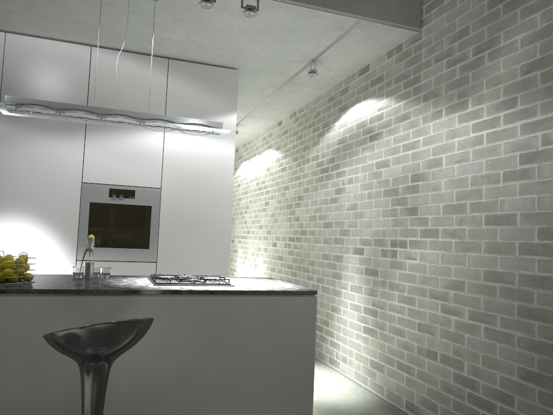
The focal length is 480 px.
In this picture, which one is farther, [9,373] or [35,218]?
[35,218]

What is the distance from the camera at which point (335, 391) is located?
13.5ft

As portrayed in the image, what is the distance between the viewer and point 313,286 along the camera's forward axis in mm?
5472

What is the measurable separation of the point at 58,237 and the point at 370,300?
283cm

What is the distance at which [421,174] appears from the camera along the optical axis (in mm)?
3691

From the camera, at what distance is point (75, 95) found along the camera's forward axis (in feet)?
14.2

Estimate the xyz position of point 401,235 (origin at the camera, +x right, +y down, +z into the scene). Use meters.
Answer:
(1.02, 0.23, 3.89)

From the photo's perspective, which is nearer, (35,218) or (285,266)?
(35,218)

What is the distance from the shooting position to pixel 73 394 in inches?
98.1

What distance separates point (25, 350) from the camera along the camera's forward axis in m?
2.43

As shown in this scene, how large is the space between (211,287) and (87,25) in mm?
2573

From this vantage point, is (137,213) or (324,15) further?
(137,213)

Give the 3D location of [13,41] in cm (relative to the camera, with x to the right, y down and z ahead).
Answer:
(-230, -145, 419)

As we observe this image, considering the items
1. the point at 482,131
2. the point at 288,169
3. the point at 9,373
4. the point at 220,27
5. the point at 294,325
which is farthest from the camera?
the point at 288,169

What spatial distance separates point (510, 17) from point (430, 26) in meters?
0.83

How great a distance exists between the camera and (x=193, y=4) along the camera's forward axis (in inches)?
140

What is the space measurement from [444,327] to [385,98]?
2.03 meters

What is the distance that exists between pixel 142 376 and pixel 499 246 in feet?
7.28

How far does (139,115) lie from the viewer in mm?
3298

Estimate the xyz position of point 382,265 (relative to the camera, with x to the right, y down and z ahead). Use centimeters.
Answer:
(91, 50, 414)

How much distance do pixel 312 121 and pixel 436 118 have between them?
240 cm

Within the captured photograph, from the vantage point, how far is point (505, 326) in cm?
283

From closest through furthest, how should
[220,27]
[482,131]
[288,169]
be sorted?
[482,131] → [220,27] → [288,169]
